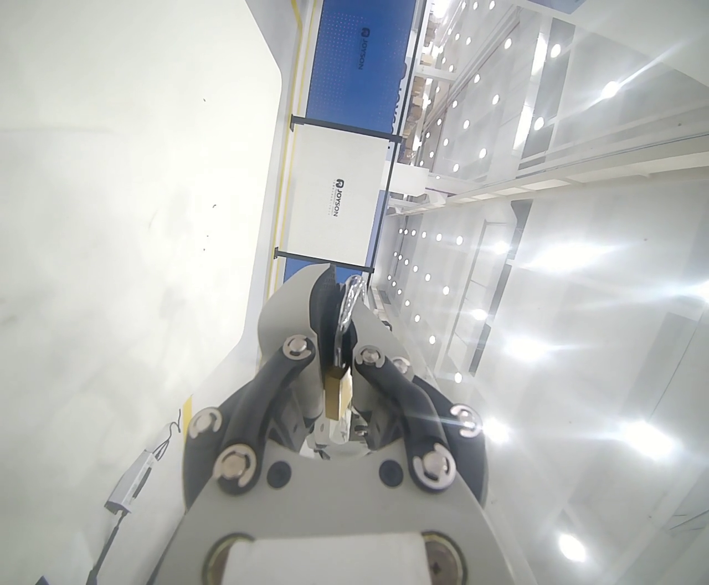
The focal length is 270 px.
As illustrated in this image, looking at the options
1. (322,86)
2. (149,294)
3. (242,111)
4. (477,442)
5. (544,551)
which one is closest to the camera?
(477,442)

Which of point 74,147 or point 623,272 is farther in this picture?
point 623,272

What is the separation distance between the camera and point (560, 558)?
314.2 centimetres

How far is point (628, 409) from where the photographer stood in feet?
9.613

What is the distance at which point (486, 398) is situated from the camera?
15.635 ft

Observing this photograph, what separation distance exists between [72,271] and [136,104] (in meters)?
0.147

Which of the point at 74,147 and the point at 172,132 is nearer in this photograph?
the point at 74,147

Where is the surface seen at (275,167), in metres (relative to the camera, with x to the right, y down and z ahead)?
(-0.688, -1.257, 2.633)

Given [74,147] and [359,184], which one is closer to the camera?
[74,147]

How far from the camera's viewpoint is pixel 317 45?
245.6cm

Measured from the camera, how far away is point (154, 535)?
4.822 ft

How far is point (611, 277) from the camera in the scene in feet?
10.807

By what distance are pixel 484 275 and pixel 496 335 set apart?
4.007 ft

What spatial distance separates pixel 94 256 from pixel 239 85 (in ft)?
1.024

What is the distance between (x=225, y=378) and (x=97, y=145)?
248.9cm

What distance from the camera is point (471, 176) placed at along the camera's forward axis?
5582 mm

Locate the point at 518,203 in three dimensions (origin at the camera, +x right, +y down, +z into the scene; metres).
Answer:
(3.174, -1.617, 4.720)

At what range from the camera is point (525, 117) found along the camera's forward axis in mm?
4307

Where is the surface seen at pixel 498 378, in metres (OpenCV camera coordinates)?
(2.734, 1.527, 4.601)

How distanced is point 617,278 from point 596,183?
1.436 metres

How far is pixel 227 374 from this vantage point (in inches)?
93.62

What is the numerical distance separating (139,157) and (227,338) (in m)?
0.412

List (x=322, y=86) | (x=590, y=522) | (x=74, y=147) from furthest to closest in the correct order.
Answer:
(x=590, y=522)
(x=322, y=86)
(x=74, y=147)
